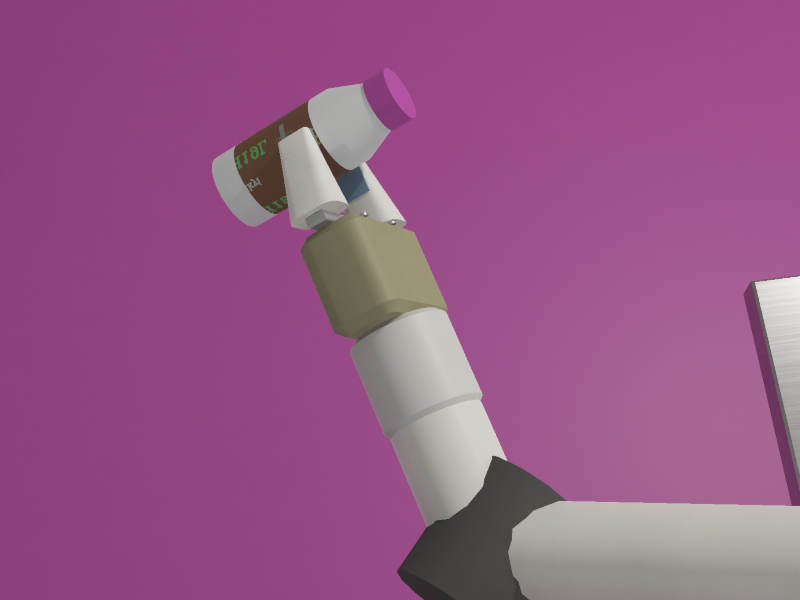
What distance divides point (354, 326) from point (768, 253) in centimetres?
118.6

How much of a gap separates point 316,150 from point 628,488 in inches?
41.43

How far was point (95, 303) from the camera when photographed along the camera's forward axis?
181.4cm

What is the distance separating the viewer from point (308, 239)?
0.76 m

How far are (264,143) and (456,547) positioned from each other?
235 millimetres

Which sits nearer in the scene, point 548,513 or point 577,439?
point 548,513

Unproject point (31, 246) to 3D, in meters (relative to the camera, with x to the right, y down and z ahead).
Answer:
(-0.448, -0.065, 1.840)

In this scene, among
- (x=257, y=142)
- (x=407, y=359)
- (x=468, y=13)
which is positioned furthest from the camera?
(x=468, y=13)

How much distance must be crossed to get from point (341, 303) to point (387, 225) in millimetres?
56

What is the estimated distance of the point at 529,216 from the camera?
1852mm

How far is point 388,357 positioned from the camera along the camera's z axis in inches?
29.44

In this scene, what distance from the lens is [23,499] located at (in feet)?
5.68

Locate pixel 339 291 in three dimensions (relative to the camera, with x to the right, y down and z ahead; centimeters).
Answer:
(-3.0, -0.4, 74.8)

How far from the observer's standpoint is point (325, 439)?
1754 millimetres

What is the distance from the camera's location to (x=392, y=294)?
742 millimetres

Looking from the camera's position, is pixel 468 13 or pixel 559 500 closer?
pixel 559 500

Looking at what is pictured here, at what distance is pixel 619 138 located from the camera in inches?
74.36

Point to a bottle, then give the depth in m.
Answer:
(336, 134), 0.778 m
